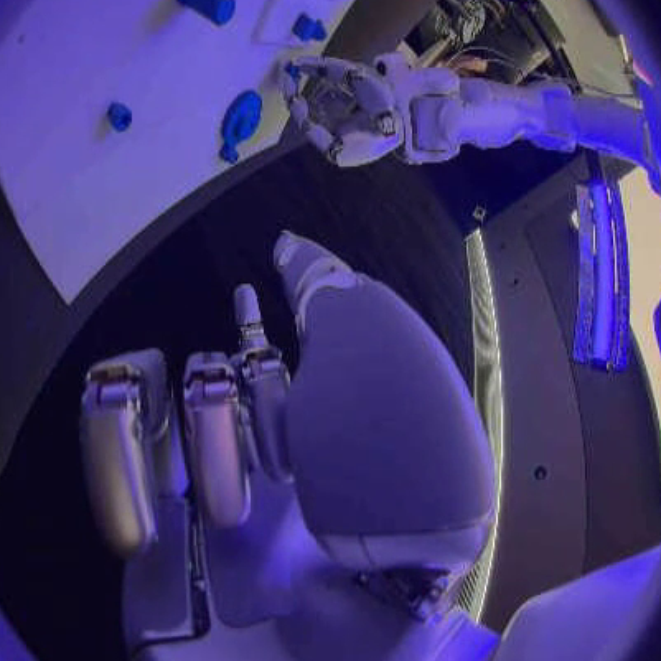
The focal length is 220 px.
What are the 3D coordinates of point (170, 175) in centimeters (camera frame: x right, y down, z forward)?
(-16.8, -13.4, 17.6)

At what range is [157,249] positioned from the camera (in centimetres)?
24.0

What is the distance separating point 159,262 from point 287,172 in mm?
337

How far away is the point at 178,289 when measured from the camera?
10.43 inches

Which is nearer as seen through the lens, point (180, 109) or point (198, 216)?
point (180, 109)

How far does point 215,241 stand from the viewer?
0.313 meters

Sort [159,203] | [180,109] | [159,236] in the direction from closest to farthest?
[180,109] → [159,203] → [159,236]

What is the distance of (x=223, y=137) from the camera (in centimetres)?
20.6

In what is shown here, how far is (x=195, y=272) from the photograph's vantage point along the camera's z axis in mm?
286

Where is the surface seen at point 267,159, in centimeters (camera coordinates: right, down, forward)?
(-12.7, -29.0, 40.3)

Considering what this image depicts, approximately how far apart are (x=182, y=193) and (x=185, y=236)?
7.0 cm

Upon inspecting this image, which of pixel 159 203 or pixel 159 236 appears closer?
pixel 159 203

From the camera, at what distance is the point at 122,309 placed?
0.666 ft

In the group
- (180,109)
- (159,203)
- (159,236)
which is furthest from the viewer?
(159,236)

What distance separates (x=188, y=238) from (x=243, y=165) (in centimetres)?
15.8

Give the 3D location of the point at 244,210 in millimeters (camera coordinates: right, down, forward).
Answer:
(-153, -175, 361)

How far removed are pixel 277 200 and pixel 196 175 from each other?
224 mm

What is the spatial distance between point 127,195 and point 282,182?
35.7 centimetres

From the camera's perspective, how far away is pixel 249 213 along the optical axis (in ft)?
1.211

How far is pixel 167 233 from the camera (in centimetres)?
25.0

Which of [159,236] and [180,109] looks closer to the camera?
[180,109]

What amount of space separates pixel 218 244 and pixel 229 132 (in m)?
0.151

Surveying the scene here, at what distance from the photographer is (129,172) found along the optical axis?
0.398 ft
